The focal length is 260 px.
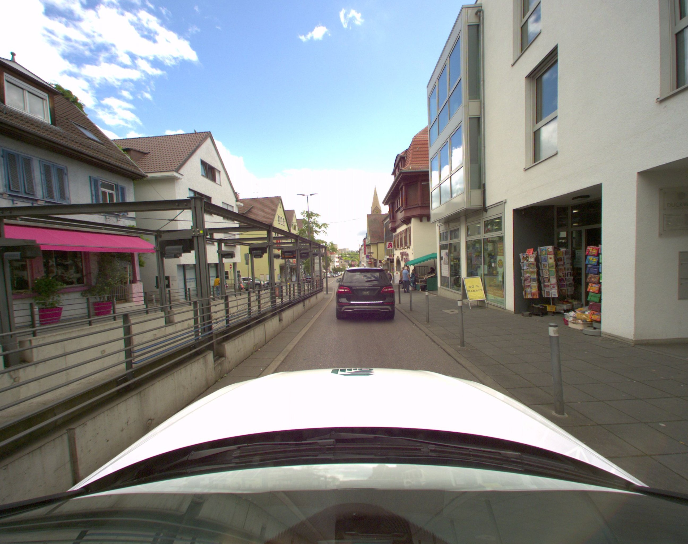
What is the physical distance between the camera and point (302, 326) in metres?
7.37

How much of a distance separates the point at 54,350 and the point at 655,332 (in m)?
10.2

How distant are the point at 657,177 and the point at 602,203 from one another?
740 millimetres

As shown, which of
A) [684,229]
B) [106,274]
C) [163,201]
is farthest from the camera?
[106,274]

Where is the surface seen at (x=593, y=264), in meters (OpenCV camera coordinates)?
(5.07, -0.11, 5.34)

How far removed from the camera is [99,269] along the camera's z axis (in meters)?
11.7

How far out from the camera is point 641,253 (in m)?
4.44

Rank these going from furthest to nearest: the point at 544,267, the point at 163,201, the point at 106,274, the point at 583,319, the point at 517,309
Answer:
1. the point at 106,274
2. the point at 517,309
3. the point at 544,267
4. the point at 583,319
5. the point at 163,201

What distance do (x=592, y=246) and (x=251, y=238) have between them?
9.75 m

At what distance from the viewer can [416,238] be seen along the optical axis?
20.3 meters

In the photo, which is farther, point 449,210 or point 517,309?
point 449,210

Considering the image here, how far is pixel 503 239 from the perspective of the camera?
26.3 feet

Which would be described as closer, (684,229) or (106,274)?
(684,229)

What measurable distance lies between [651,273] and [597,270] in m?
0.75

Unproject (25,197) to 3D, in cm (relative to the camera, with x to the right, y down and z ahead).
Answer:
(-1185, -263, 944)

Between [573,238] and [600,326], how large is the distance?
361cm

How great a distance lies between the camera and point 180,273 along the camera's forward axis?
17.7 metres

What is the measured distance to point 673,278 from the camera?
4469 millimetres

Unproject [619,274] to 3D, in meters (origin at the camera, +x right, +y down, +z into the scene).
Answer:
(4.90, 0.07, 4.67)

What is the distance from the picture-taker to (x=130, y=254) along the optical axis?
14495 millimetres

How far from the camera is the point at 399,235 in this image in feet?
86.7

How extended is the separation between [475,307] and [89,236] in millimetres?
16535
